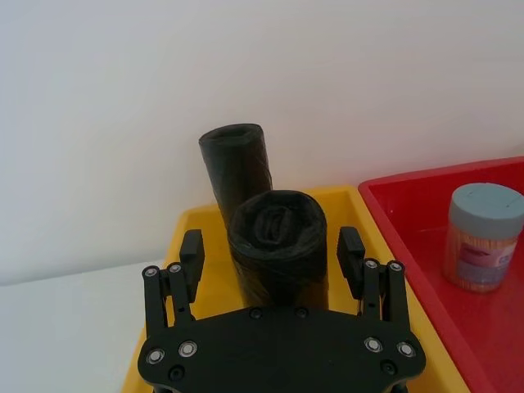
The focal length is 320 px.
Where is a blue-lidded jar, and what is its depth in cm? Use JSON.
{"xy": [485, 237], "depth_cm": 25.0}
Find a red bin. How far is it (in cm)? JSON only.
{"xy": [442, 173], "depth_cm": 33.2}
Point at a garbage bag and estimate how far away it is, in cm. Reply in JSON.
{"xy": [279, 246], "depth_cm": 12.4}
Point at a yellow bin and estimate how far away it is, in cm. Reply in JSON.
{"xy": [191, 220], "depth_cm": 34.4}
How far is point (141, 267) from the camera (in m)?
0.408
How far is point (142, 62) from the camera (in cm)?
29.7
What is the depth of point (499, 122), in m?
0.338
